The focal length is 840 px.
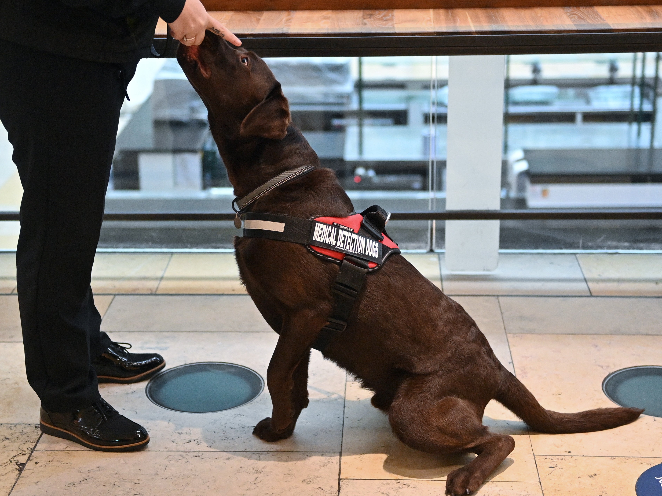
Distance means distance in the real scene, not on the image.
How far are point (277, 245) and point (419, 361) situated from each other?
0.50m

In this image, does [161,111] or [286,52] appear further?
[161,111]

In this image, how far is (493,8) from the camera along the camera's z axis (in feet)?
10.4

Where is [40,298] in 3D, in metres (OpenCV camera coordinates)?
(-0.79, 0.14, 2.28)

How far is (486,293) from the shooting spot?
3468 millimetres

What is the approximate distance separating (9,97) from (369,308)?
107cm

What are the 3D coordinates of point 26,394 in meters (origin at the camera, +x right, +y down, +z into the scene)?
(-0.99, 0.48, 2.73)

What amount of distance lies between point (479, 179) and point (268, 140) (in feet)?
5.61

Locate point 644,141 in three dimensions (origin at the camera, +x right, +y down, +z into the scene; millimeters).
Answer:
(2637, -900, 7094)

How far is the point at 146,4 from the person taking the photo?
1.99m

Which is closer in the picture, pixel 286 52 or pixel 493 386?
pixel 493 386

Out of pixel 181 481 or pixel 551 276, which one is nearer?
pixel 181 481

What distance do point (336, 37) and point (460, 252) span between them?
1.35m

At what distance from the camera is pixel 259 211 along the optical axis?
226cm

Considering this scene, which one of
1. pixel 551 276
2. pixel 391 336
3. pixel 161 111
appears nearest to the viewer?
pixel 391 336

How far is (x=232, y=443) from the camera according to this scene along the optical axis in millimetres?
2484

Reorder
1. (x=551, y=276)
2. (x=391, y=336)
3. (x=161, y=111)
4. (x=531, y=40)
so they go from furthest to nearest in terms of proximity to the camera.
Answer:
(x=161, y=111), (x=551, y=276), (x=531, y=40), (x=391, y=336)

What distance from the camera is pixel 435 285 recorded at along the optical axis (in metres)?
2.95

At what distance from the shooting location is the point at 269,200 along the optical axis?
7.41 ft

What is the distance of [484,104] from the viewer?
3608mm

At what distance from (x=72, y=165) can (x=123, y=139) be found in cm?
457

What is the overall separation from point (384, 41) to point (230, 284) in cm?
132

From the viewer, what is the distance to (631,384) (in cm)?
278
